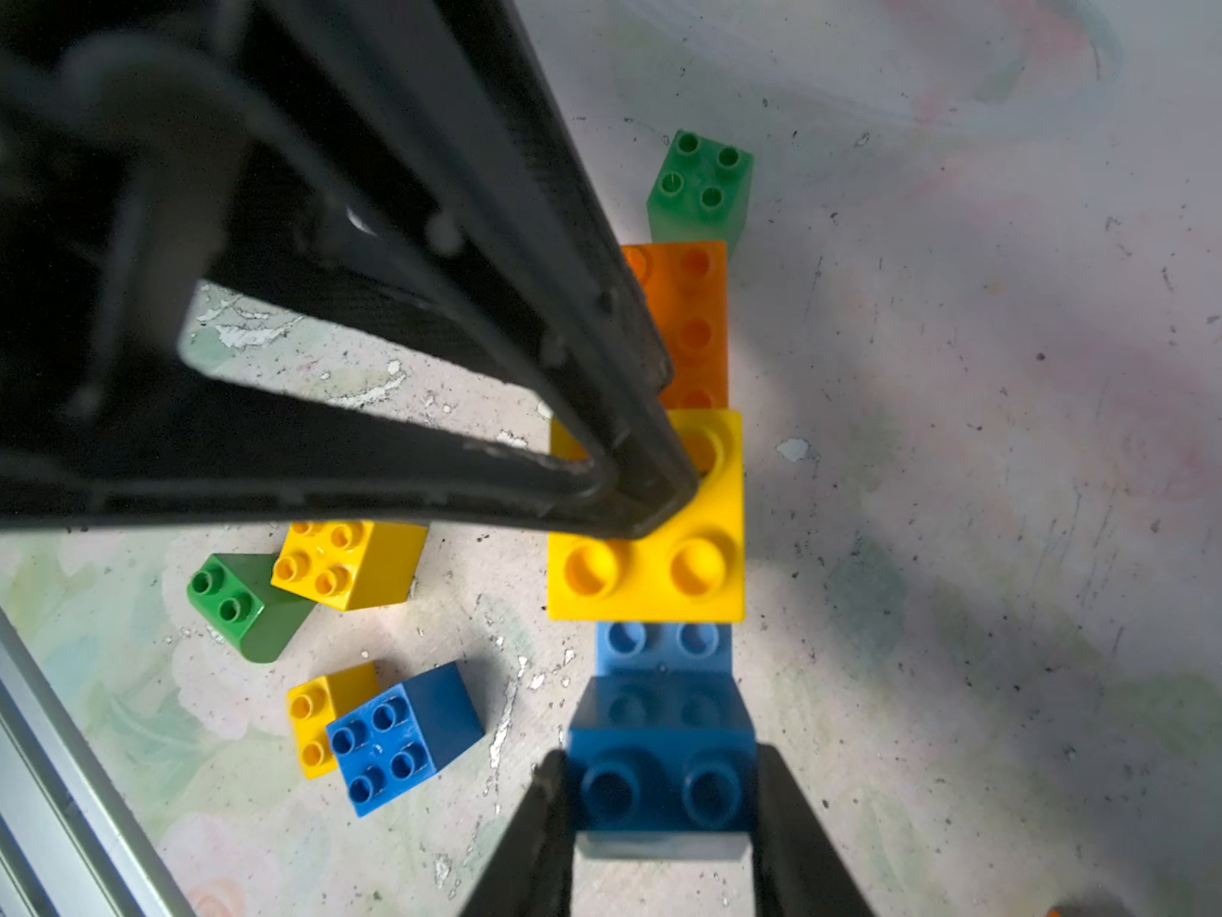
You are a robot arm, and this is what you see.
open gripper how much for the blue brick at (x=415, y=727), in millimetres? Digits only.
31
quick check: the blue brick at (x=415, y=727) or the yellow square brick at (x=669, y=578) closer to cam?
yellow square brick
